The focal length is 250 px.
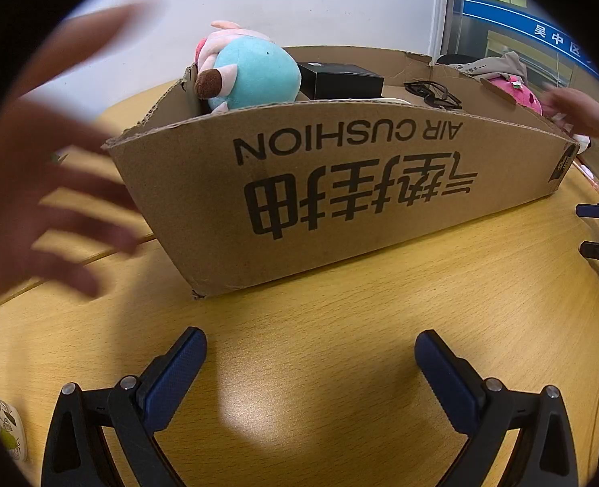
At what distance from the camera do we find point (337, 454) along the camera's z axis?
0.075 metres

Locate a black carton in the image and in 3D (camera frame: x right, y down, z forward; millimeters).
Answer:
(340,81), at (53, -219, 279)

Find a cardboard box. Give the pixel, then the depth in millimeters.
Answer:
(348, 188), 95 millimeters

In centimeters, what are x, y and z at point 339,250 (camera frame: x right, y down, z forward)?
(2.1, 0.4, 12.6)

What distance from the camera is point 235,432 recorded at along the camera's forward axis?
3.26 inches

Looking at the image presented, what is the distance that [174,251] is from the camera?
0.096 m

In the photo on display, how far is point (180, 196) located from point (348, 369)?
10.0 cm

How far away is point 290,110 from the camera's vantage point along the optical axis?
6.6 cm

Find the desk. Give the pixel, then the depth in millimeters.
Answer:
(348, 301), 123 millimeters

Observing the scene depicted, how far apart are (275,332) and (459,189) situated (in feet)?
0.420

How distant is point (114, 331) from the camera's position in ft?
0.368

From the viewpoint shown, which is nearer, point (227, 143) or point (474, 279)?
point (227, 143)

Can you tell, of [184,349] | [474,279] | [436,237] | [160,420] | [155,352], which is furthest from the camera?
[436,237]

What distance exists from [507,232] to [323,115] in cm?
18.5

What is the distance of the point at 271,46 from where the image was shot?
16.1cm

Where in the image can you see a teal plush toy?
[252,79]

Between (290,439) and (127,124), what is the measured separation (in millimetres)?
519

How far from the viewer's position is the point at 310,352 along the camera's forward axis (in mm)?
107

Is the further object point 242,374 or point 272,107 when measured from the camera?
point 242,374

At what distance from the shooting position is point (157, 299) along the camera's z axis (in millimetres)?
126

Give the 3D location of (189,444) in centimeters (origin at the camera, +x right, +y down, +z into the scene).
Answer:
(-5.2, 9.1, 7.7)
